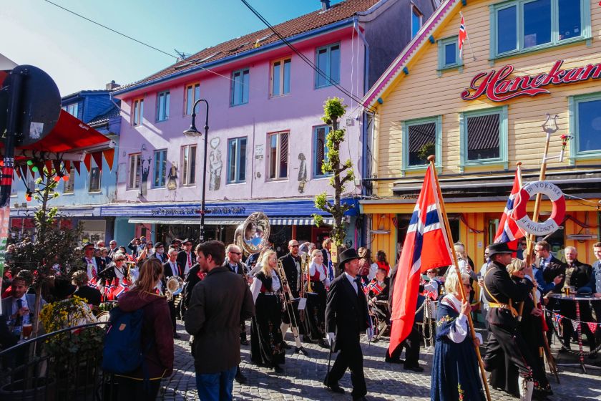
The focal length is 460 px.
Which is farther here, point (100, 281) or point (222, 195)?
point (222, 195)

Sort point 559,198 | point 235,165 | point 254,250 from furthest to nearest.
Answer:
point 235,165 > point 254,250 > point 559,198

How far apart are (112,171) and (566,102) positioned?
20.3 metres

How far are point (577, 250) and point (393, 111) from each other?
6544mm

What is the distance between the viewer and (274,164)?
1764 centimetres

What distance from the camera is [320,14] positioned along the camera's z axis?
1945cm

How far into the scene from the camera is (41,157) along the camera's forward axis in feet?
20.3

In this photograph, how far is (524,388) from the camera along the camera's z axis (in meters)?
5.58

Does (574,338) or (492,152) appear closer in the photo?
(574,338)

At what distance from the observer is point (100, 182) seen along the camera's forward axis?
79.2 ft

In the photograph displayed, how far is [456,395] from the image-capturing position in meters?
4.70

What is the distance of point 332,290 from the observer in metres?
6.14

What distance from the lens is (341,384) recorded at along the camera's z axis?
6.52 metres

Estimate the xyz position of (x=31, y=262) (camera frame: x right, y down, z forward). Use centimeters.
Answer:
(-297, 68, 504)

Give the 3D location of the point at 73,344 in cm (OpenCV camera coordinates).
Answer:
(-234, 148, 470)

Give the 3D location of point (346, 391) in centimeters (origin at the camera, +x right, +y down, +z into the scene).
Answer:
(63, 259, 620)

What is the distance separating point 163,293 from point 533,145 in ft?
32.3

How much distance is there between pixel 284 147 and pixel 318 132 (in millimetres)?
1661

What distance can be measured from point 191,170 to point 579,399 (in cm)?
1705

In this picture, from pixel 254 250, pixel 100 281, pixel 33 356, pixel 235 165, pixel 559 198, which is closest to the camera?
pixel 33 356

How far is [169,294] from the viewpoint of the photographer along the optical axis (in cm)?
861

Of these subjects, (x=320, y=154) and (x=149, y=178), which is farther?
(x=149, y=178)

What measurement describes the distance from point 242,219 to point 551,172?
34.9 feet
